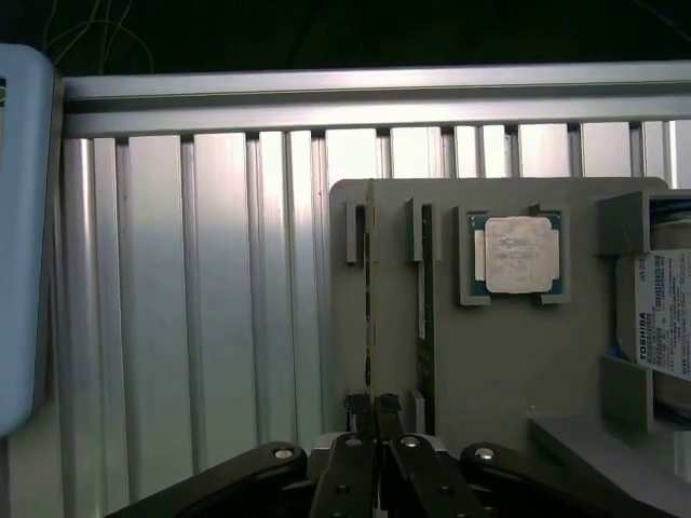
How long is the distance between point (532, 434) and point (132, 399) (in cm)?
24.2

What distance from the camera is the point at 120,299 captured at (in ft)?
0.842

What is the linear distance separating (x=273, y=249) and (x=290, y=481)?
0.176 m

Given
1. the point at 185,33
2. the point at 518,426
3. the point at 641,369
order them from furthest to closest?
1. the point at 185,33
2. the point at 518,426
3. the point at 641,369

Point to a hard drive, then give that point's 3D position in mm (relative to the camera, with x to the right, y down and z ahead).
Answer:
[661, 317], at (160, 27, 213)

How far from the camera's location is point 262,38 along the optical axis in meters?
1.099

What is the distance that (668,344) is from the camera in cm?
20.8

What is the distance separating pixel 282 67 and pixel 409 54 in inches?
13.01

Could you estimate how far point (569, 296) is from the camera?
24.3cm

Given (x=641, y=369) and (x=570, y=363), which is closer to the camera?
(x=641, y=369)

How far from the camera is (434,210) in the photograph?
226 mm

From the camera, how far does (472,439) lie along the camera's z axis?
0.827ft

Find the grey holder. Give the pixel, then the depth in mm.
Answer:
(507, 368), 253 mm

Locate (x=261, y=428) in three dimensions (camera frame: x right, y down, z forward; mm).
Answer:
(-50, 100, 257)

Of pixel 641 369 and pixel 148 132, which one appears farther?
pixel 148 132

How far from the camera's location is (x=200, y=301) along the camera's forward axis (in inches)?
10.13

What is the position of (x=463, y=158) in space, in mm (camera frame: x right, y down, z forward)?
(74, -66, 262)

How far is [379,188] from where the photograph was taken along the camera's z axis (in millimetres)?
254

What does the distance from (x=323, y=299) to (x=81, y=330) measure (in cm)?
14.8

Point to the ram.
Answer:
(367, 292)

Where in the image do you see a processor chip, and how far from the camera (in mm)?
(520, 254), 240 mm
